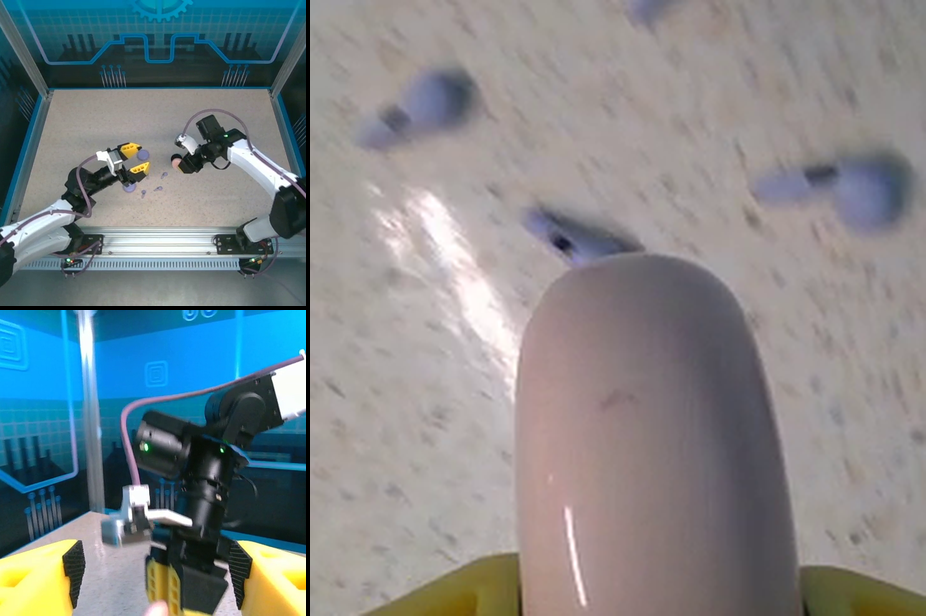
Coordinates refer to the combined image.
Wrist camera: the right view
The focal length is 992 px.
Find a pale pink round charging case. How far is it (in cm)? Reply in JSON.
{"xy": [655, 491], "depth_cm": 6.8}
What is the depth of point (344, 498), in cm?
26.7
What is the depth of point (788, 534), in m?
0.07
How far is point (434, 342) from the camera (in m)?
0.26
